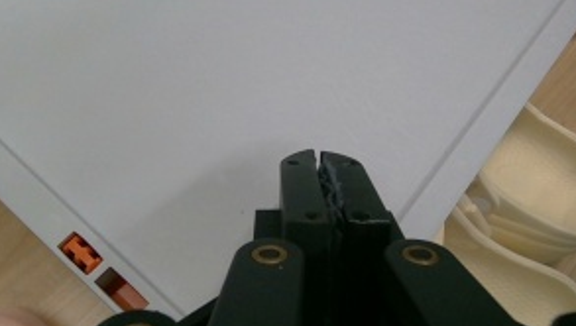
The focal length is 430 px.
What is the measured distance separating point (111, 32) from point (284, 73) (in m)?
0.053

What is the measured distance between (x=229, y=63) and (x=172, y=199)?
46 mm

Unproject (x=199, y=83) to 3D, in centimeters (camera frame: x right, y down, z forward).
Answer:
(-2.6, -2.3, 12.6)

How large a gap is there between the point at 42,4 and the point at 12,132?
0.043m

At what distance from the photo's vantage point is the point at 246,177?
0.355ft

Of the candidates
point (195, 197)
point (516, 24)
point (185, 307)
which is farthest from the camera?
point (516, 24)

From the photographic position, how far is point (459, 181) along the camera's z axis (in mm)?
119

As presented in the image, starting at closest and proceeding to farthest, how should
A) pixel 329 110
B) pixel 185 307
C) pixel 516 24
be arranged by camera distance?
pixel 185 307
pixel 329 110
pixel 516 24

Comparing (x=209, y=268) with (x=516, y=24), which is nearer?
(x=209, y=268)

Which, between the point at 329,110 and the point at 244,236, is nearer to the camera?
the point at 244,236

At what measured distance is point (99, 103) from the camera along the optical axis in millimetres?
116

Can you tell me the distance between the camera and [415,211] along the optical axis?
0.108 metres

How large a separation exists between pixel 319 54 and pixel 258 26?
0.021 metres

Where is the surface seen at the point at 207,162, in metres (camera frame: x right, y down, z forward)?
(-0.022, 0.000, 0.117)

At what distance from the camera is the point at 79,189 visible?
105 millimetres

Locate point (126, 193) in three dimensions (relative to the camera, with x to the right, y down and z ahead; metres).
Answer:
(-0.041, 0.008, 0.108)

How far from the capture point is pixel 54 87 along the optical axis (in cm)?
11.5

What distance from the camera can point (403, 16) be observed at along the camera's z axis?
5.92 inches

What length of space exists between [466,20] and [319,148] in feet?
0.260

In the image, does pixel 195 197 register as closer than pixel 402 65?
Yes

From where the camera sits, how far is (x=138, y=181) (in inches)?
4.32

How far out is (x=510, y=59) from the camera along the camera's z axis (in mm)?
149

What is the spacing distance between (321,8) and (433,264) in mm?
103
